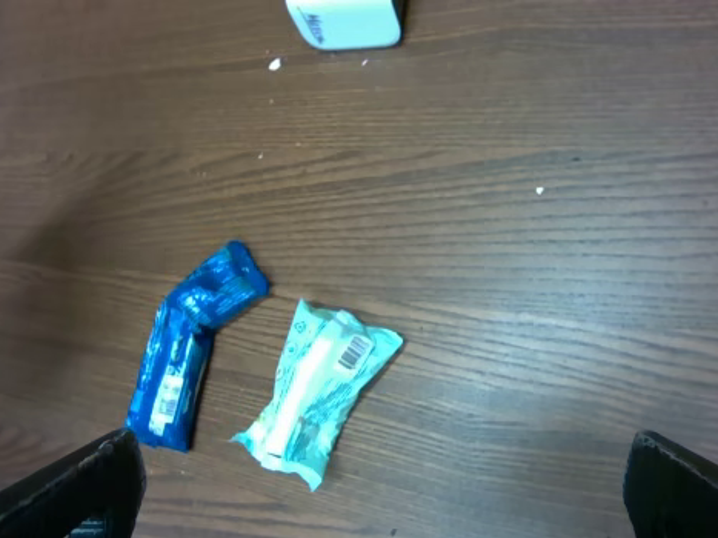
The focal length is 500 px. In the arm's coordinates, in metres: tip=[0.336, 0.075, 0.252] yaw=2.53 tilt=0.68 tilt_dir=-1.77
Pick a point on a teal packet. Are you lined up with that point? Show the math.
Teal packet: pixel (340, 351)
Where the gripper would land if it went straight down: (502, 394)
Gap right in the image ≈ -0.107 m
Gap up in the image ≈ 0.029 m
Image right, in the arm's axes = (cos(yaw), sin(yaw)) = (cos(2.53), sin(2.53)) = (-0.819, 0.574)
Image up, in the arm's axes = (-sin(yaw), cos(yaw)) = (-0.574, -0.819)
Move = gap right × image right + gap up × image up = -0.107 × (-0.819, 0.574) + 0.029 × (-0.574, -0.819) = (0.071, -0.085) m
New position = tip + move = (0.336, 0.075) + (0.071, -0.085) = (0.407, -0.010) m
Length of the move = √(0.071² + (-0.085)²) = 0.111 m
Lined up (within 0.02 m)? 0.111 ≥ 0.02, so no
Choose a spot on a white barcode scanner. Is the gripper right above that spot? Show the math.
White barcode scanner: pixel (343, 31)
Where the gripper would land if it went straight down: (502, 394)
Gap right in the image ≈ -0.115 m
Gap up in the image ≈ 0.291 m
Image right, in the arm's axes = (cos(yaw), sin(yaw)) = (cos(2.53), sin(2.53)) = (-0.819, 0.574)
Image up, in the arm's axes = (-sin(yaw), cos(yaw)) = (-0.574, -0.819)
Move = gap right × image right + gap up × image up = -0.115 × (-0.819, 0.574) + 0.291 × (-0.574, -0.819) = (-0.073, -0.304) m
New position = tip + move = (0.336, 0.075) + (-0.073, -0.304) = (0.263, -0.229) m
Length of the move = √((-0.073)² + (-0.304)²) = 0.313 m
Lined up (within 0.02 m)? 0.313 ≥ 0.02, so no
